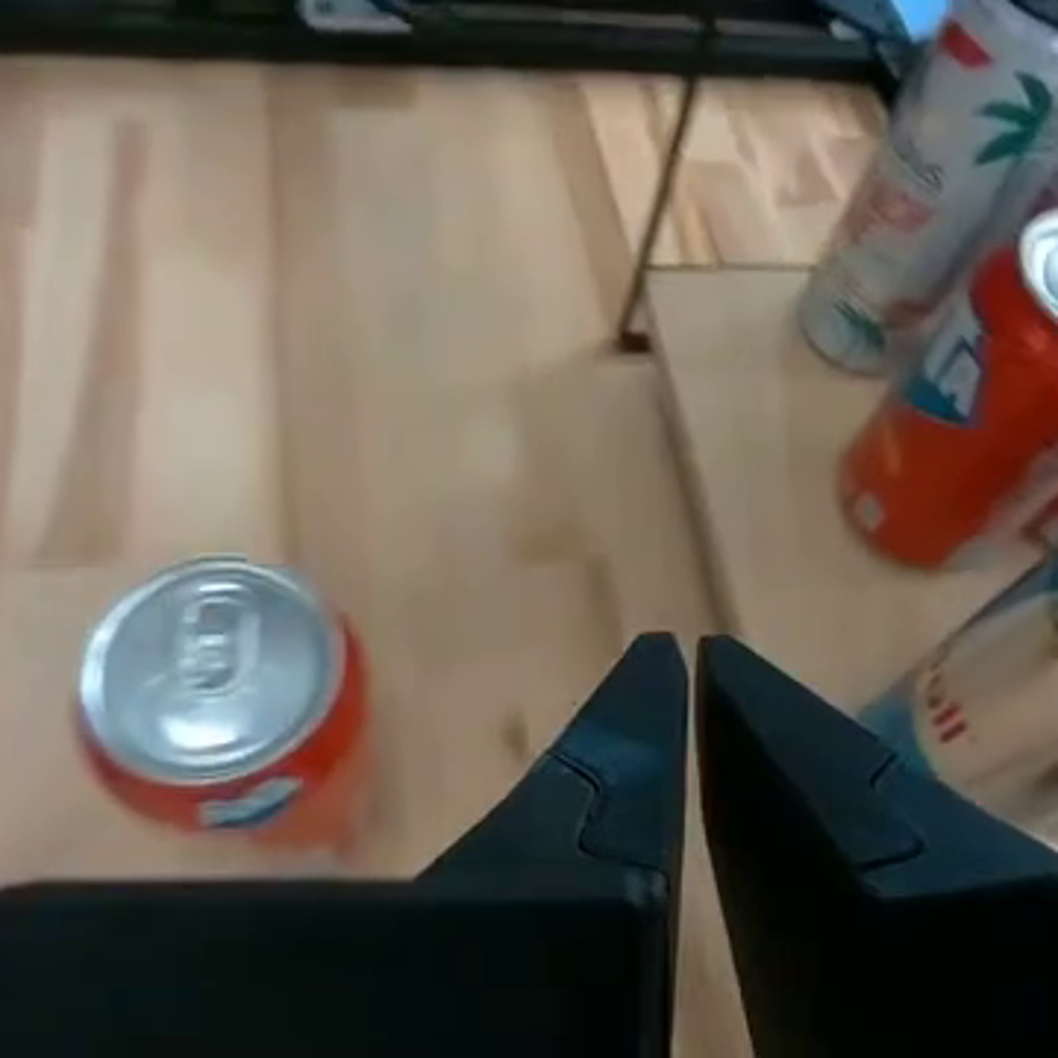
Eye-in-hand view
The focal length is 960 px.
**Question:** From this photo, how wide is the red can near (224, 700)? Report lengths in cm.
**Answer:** 6.2 centimeters

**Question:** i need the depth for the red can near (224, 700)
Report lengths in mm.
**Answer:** 207 millimeters

